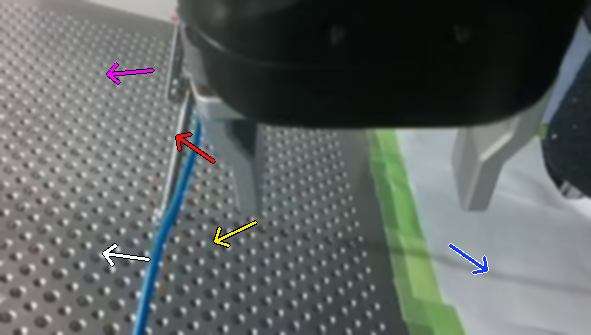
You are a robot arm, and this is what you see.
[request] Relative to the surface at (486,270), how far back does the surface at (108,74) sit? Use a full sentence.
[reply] Compared with the surface at (486,270), the surface at (108,74) is farther from the lens by 0.083 metres.
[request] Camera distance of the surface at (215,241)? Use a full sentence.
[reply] The estimated depth of the surface at (215,241) from the camera is 0.454 metres.
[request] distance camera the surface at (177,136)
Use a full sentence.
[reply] The z-distance from the camera to the surface at (177,136) is 0.422 metres.
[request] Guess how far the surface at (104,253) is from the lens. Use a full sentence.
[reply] From the viewpoint of this photo, the surface at (104,253) is 0.412 metres away.
